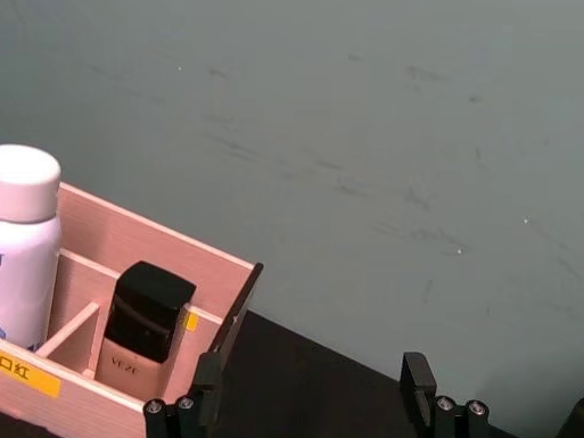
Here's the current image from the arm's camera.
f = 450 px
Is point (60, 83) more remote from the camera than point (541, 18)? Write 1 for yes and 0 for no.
1
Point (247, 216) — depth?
46.6 cm
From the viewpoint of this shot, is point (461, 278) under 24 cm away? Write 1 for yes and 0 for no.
0
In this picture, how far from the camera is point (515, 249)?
41.2 cm
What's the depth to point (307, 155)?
42.8 cm
